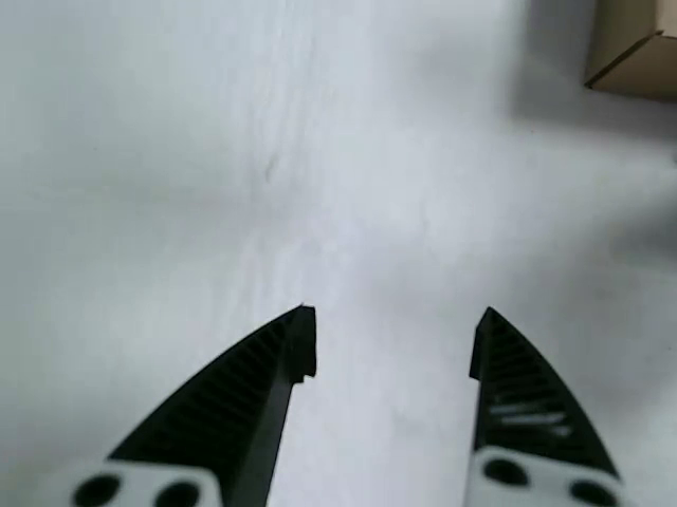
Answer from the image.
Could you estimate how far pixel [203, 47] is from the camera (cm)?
Looks like 22.7 cm.
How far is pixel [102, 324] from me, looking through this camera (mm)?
That's 223 mm.
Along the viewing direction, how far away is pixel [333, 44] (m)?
Approximately 0.223 m.
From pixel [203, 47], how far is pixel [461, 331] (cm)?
Looks like 17.9 cm.
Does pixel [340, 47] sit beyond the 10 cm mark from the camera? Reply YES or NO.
YES.
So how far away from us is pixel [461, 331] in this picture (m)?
0.213 m, roughly.
